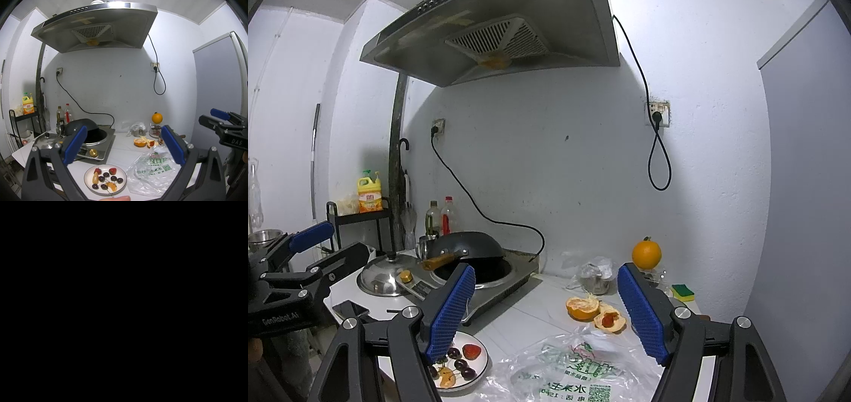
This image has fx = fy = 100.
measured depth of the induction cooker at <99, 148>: 47.0 centimeters
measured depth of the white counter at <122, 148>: 60.2 centimeters
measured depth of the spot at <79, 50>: 83.4 centimeters
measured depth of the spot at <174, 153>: 7.3 centimeters
